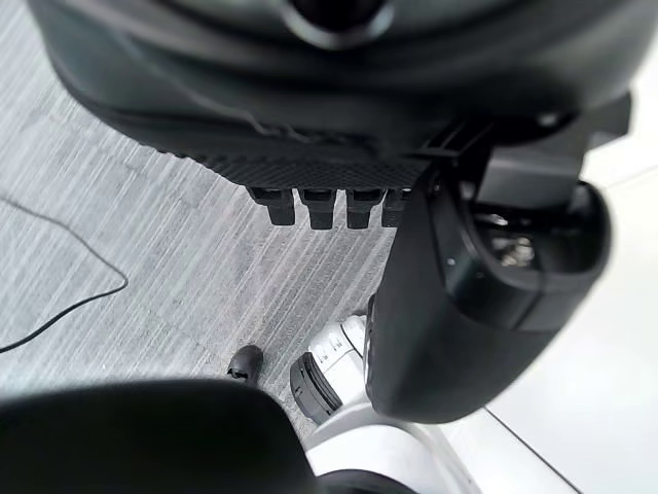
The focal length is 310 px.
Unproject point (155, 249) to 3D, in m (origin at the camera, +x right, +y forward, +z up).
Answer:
(-0.403, 0.663, 0.028)

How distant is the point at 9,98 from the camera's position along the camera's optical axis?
2.258ft

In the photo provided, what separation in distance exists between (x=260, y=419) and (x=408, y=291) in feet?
0.122

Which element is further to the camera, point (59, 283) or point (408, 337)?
point (59, 283)

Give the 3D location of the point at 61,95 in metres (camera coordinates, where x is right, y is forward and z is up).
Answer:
(-0.637, 0.683, 0.379)

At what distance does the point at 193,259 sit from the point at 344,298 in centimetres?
32.7

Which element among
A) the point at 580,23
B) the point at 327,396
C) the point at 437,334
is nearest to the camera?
the point at 580,23

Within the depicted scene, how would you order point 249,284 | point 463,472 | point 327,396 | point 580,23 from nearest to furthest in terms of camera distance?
point 580,23 < point 463,472 < point 327,396 < point 249,284

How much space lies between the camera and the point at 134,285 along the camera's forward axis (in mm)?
661

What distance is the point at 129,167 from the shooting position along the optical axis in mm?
671

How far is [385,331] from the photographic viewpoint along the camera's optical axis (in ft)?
0.259

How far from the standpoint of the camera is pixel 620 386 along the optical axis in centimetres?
29.3

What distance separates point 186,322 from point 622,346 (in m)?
0.709

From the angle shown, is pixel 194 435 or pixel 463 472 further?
pixel 463 472

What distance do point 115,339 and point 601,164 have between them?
96.6cm

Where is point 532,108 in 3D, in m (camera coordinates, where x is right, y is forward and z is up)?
(0.028, 0.045, 0.023)

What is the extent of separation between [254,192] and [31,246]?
2.854 ft

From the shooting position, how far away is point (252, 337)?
638 mm

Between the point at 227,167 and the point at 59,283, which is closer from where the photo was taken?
the point at 227,167

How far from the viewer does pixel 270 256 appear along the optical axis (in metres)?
0.637

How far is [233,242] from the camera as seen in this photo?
64.0 cm

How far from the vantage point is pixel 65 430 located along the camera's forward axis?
35 mm

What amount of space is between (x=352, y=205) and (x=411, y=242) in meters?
0.059
